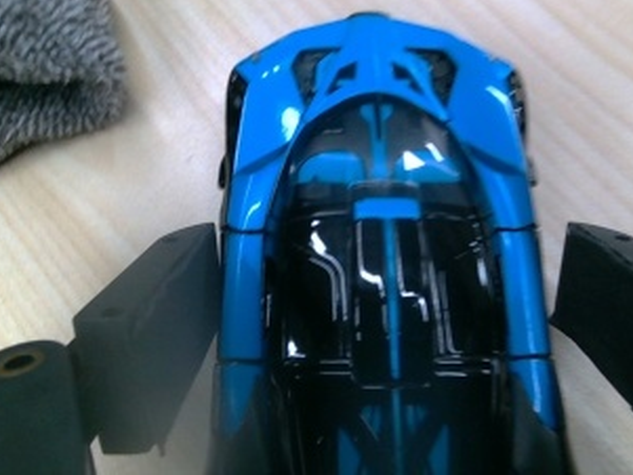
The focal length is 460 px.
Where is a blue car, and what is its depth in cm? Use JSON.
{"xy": [388, 375], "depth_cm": 6.4}
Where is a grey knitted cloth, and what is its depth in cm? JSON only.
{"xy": [13, 59], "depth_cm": 10.0}
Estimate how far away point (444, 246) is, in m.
0.070
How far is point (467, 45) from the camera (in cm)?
10.9
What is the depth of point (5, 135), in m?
0.114
